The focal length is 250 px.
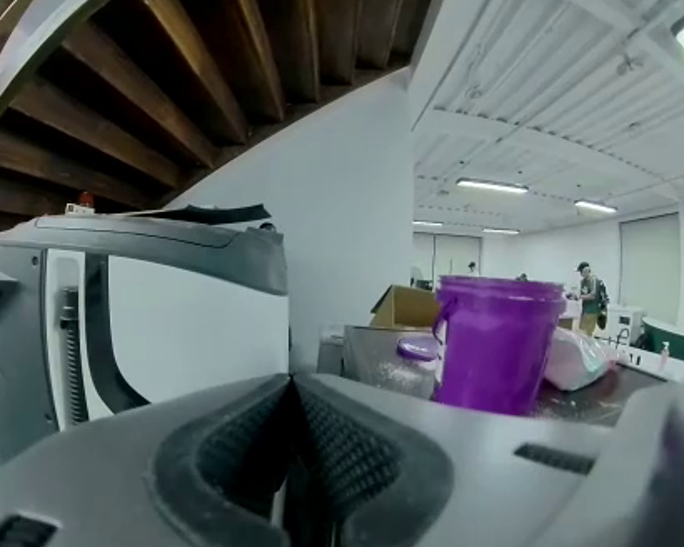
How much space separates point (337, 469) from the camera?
0.246ft

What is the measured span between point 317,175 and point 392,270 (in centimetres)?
83.2

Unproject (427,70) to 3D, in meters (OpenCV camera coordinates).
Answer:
(0.652, -1.350, 1.425)

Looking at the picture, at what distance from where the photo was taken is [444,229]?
16.899 ft

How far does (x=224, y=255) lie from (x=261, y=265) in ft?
0.207

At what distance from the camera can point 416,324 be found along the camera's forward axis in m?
1.215

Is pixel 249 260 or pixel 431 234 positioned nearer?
pixel 249 260

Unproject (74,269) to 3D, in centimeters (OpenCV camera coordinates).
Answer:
(-35.3, 0.2, 22.0)

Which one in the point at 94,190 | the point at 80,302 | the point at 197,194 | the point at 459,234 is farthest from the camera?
the point at 459,234

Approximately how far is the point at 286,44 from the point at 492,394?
1.469 m

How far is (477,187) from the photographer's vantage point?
3.362 metres

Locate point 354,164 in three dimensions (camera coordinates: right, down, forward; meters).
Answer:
(0.101, -0.725, 1.607)

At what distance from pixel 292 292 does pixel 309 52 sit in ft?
4.657

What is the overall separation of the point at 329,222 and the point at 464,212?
153.63 inches

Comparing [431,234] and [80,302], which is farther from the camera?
[431,234]

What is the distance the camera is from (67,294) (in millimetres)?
217

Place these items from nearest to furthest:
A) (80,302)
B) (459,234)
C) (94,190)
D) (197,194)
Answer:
(80,302) < (94,190) < (197,194) < (459,234)

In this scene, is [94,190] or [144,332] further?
[94,190]

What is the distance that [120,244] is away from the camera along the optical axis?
258mm

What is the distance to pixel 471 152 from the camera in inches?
118.53

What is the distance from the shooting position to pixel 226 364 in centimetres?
32.2

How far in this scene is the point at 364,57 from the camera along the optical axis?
4.430ft

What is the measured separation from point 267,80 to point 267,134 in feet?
1.475
